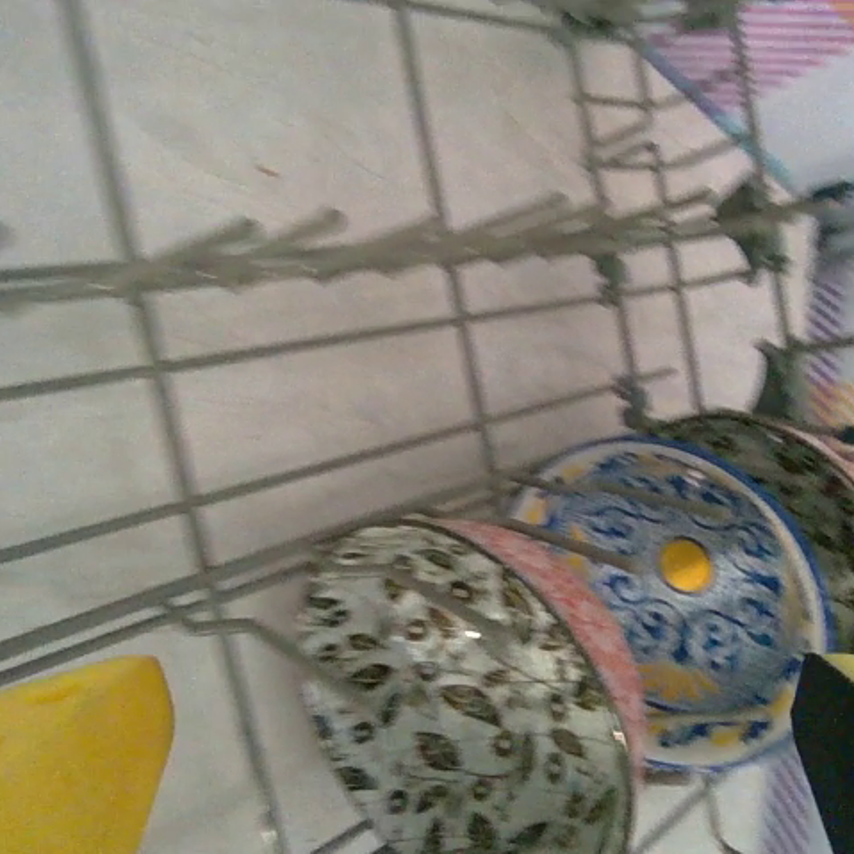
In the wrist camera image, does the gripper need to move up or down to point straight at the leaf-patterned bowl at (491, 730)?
down
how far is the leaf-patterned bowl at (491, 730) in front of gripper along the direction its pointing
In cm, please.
10.2
